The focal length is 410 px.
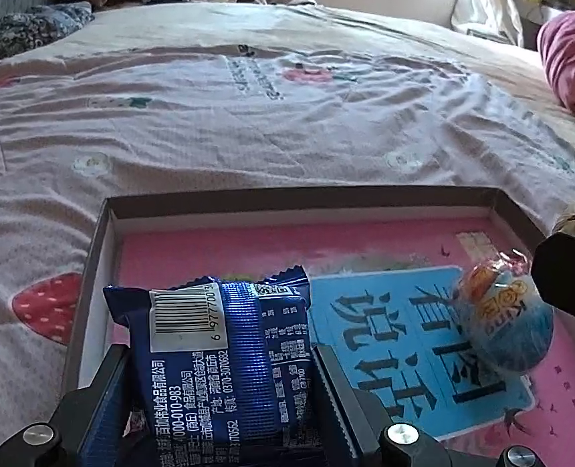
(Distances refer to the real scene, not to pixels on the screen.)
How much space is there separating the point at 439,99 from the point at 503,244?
12.34 inches

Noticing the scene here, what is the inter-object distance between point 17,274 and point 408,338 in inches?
9.55

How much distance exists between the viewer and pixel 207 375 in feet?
0.34

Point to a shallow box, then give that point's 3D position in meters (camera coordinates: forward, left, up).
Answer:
(299, 201), at (0.281, -0.008, 0.022)

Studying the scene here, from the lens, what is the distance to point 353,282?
252 mm

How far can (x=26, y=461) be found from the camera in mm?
59

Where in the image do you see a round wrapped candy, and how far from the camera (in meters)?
[503, 318], 0.188 meters

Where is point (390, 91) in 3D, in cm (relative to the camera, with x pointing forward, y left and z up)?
(53.2, -14.6, 19.3)

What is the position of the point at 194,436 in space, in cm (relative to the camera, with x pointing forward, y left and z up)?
(9.4, 2.2, -5.2)

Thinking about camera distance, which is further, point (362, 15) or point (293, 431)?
point (362, 15)

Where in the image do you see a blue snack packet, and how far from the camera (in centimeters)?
[225,378], 10.6 centimeters

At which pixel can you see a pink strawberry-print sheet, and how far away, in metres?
(31, 164), 0.312 metres

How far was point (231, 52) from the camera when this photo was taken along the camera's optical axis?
0.62 meters

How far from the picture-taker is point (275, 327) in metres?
0.12

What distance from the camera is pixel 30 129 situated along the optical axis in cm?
36.4

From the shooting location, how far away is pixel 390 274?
0.860ft

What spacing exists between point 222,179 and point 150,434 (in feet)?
0.79

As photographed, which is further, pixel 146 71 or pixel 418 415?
pixel 146 71

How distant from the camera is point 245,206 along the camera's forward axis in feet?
0.90

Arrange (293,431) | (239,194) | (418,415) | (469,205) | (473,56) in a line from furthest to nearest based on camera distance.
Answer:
(473,56) → (469,205) → (239,194) → (418,415) → (293,431)

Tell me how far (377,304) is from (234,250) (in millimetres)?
95
